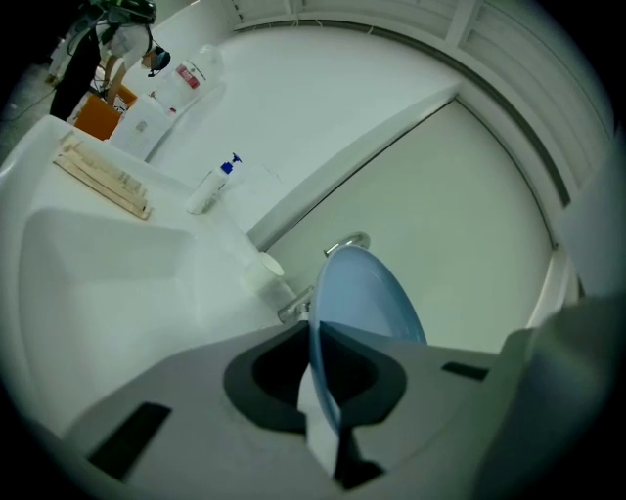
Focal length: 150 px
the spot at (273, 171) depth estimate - 42.7 cm
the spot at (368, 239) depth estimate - 23.7 cm
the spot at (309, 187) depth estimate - 46.4 cm
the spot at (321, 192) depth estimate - 55.0 cm
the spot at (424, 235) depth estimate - 50.5 cm
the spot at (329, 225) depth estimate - 54.8 cm
